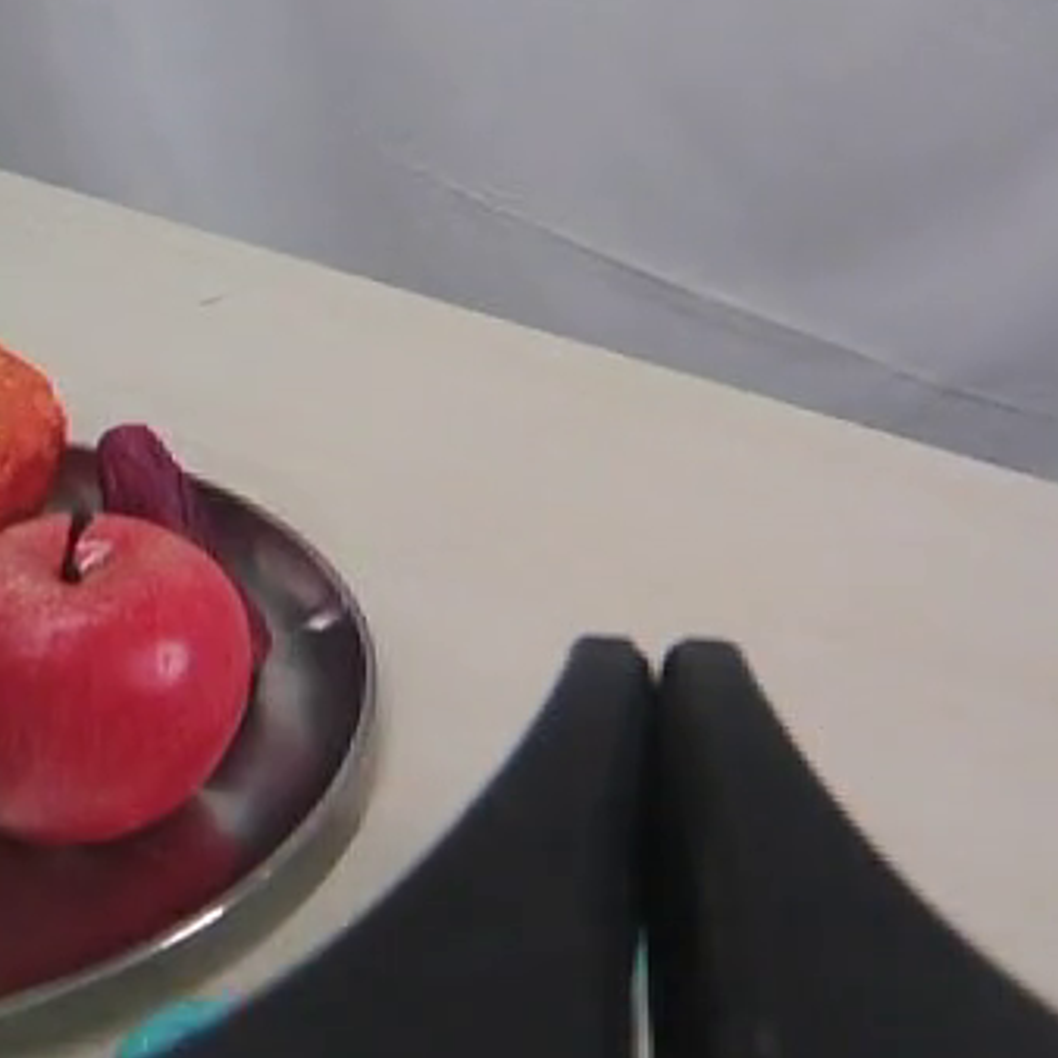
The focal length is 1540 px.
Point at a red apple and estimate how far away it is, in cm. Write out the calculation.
Position in the image: (76, 652)
Endpoints: (75, 518), (75, 840)
Span in pixels = 840 - 518 = 322 px
True span ≈ 7.9 cm
Depth = focal length * true span / span in pixels = 1540 * 7.9 / 322 = 37.8 cm
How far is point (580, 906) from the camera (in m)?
0.078
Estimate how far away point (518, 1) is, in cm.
106.5
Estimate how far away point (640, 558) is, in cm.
57.0
